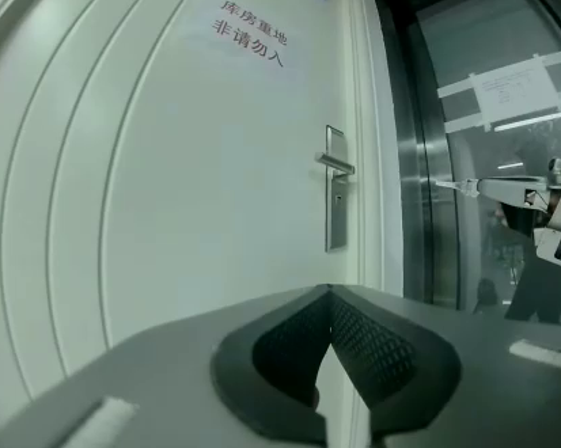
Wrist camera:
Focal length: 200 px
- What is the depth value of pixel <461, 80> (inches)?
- 20in
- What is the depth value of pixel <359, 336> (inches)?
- 3in
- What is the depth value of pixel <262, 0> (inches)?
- 14in
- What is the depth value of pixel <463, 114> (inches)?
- 21in
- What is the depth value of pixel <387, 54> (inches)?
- 27in
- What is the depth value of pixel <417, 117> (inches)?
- 27in
